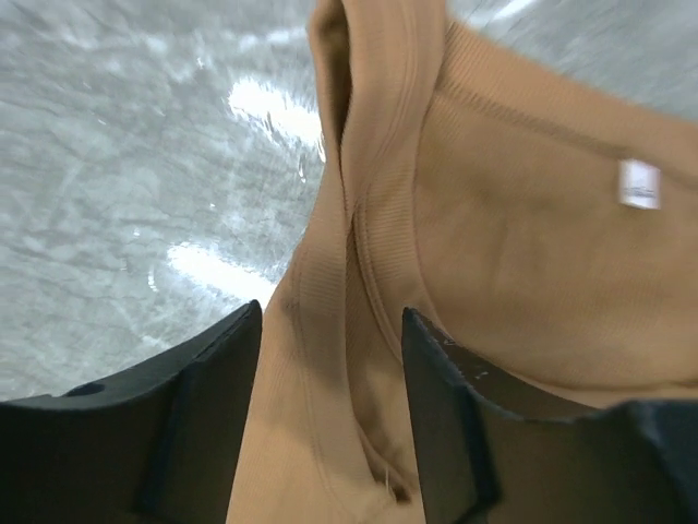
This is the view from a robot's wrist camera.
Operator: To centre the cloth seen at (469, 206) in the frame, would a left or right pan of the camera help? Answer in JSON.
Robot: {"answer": "right"}
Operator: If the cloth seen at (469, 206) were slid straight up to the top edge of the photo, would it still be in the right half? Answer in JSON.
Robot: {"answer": "yes"}
